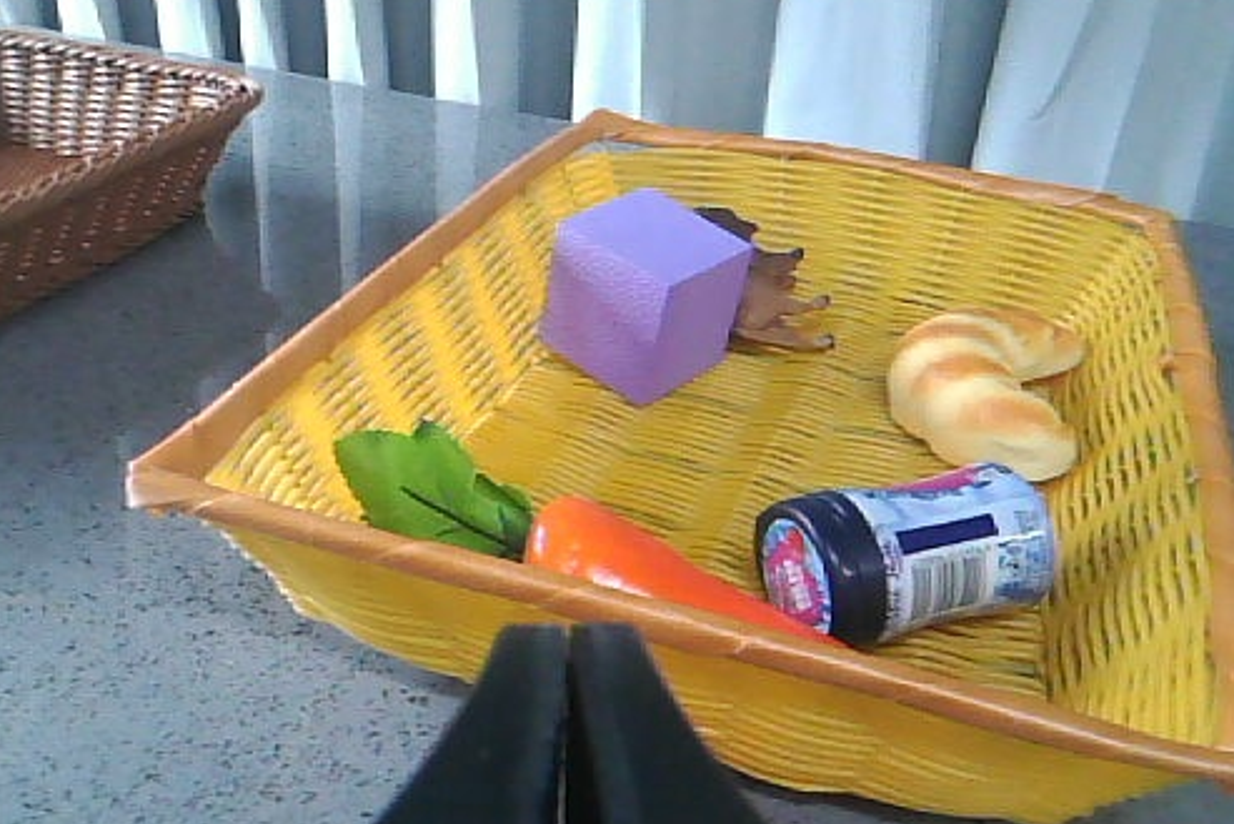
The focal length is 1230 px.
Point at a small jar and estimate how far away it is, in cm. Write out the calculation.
Pixel: (869, 567)
Edges: (764, 581), (1055, 531)
Size in the image = sqrt((1055 - 764)^2 + (581 - 531)^2) = 295 px
Physical size: about 9.0 cm
Distance = focal length * physical size / size in the image = 1230 * 9.0 / 295 = 37.5 cm
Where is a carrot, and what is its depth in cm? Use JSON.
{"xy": [586, 542], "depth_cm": 35.8}
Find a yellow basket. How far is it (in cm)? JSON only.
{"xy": [1105, 695], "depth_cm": 34.5}
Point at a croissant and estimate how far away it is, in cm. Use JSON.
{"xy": [959, 369], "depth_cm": 47.6}
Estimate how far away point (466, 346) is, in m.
0.487
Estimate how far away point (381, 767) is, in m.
0.350
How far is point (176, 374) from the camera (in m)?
0.524
